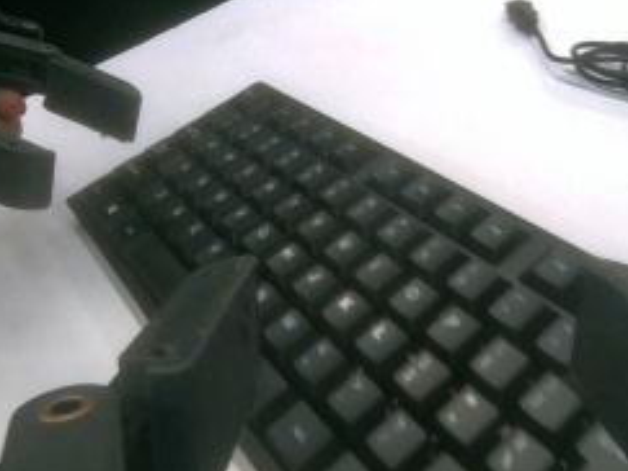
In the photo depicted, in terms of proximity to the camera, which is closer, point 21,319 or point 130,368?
point 130,368

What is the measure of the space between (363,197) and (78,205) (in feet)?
0.501

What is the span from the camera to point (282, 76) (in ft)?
1.247

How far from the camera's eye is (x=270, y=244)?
23.0 centimetres

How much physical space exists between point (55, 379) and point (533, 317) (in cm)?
18.9

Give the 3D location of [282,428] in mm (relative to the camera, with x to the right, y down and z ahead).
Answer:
(-9, 59, 170)

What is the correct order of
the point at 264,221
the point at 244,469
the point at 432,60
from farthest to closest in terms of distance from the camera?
the point at 432,60, the point at 264,221, the point at 244,469

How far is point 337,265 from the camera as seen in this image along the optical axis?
0.697ft

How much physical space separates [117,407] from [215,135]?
253 mm

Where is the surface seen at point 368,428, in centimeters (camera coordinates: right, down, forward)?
(1.6, 5.7, 16.4)

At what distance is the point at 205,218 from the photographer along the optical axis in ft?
0.857

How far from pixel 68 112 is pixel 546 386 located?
22.3 centimetres

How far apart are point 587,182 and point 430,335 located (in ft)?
0.385

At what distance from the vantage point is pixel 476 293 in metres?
0.183

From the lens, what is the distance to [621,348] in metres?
0.081

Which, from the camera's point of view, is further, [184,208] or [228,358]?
[184,208]

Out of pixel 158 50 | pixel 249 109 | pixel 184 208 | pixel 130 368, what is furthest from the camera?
pixel 158 50

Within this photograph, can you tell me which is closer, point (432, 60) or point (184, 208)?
point (184, 208)

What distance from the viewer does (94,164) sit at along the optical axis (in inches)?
13.91

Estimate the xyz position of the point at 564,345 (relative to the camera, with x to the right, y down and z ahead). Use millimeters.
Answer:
(75, 33, 160)

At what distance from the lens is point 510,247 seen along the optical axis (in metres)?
0.196

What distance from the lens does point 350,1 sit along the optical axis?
444 mm

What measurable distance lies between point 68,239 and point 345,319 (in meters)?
0.180
